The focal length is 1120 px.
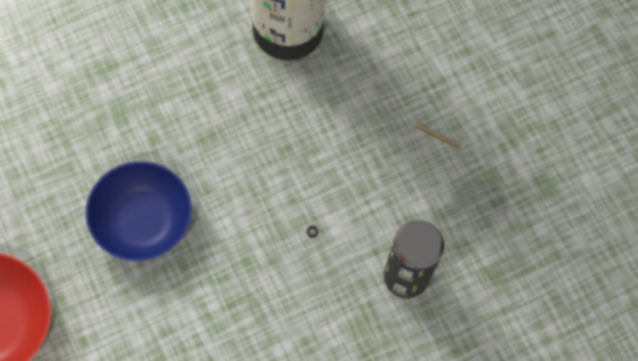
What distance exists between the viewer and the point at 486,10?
1405 millimetres

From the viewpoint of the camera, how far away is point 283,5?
48.97 inches

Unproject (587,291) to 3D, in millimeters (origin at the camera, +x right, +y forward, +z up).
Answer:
(309, 1282, -128)

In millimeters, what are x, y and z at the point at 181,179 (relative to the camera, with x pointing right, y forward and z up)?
(-157, 1280, 1)

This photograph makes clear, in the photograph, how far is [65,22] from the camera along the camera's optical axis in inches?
54.36

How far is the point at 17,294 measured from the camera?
1254mm

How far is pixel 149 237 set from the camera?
128.4 cm

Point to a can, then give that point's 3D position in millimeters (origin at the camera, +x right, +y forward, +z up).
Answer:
[413, 258], at (98, 1149, -81)

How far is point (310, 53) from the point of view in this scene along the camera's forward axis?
54.17 inches

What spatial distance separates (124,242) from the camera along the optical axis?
1.278 m

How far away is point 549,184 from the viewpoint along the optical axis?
1326mm
